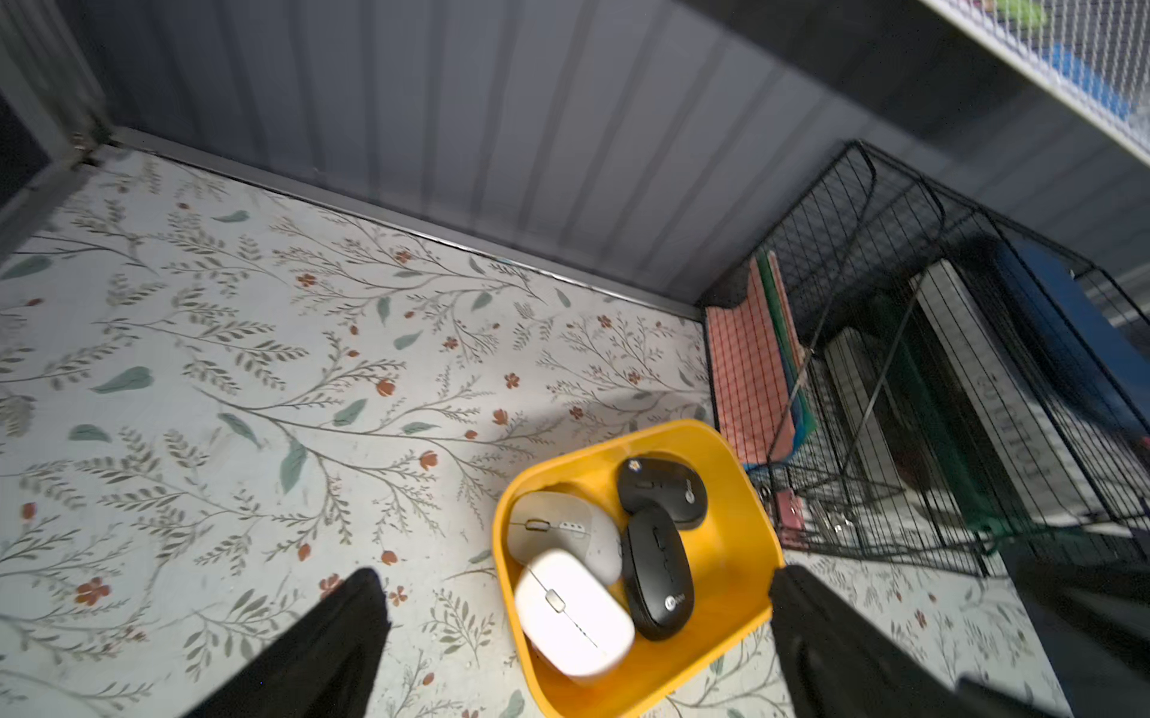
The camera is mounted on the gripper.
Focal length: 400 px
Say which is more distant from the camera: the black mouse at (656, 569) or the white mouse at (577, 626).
black mouse
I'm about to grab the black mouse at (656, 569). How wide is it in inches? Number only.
2.2
